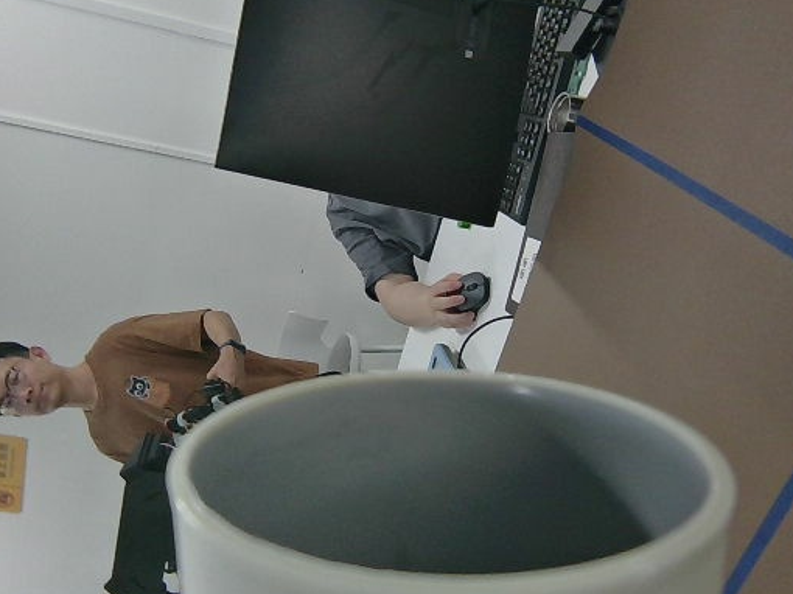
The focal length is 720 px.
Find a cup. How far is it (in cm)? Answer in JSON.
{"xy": [415, 517], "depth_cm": 15.1}
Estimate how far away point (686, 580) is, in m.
0.093
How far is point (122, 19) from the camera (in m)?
2.362
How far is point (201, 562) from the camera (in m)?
0.096
